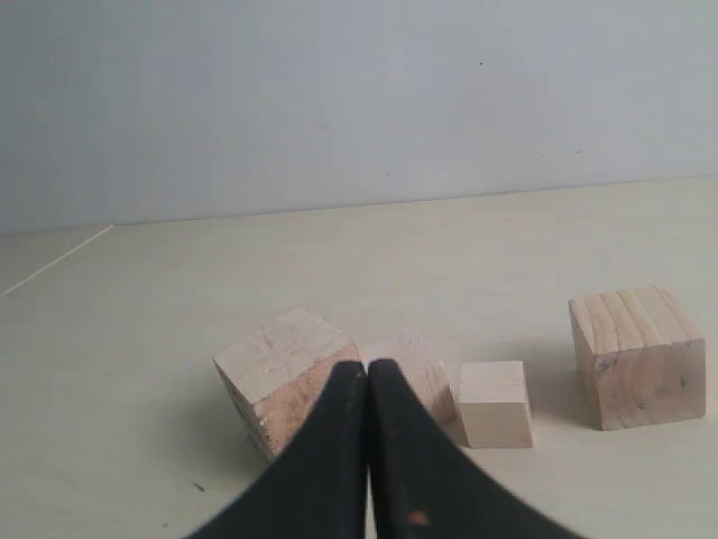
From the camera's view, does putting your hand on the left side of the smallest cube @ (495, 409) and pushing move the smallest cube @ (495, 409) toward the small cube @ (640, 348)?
yes
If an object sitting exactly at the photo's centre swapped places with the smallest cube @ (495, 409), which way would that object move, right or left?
right
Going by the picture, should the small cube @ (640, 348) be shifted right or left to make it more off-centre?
right
